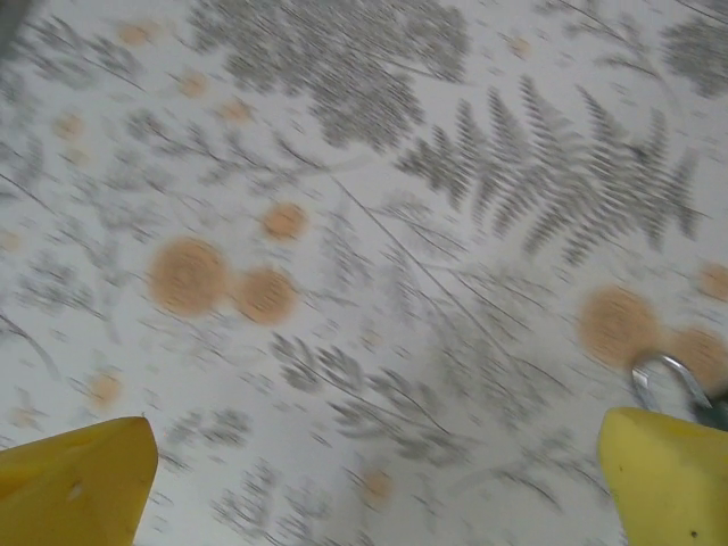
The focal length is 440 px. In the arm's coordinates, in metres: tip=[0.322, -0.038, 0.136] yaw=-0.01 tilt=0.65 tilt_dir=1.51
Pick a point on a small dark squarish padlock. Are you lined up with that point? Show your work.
Small dark squarish padlock: pixel (709, 408)
Going straight down, the gripper lands at: (367, 395)
Gap right in the picture ≈ 0.161 m
Gap up in the picture ≈ -0.009 m
Picture right, in the arm's axes = (cos(yaw), sin(yaw)) = (cos(-0.01), sin(-0.01)) = (1.000, -0.010)
Picture up, in the arm's axes = (-sin(yaw), cos(yaw)) = (0.010, 1.000)
Move = gap right × picture right + gap up × picture up = 0.161 × (1.000, -0.010) + (-0.009) × (0.010, 1.000) = (0.161, -0.011) m
New position = tip + move = (0.322, -0.038) + (0.161, -0.011) = (0.483, -0.049) m
Length of the move = √(0.161² + (-0.011)²) = 0.161 m
Lined up (within 0.02 m)? 0.161 ≥ 0.02, so no
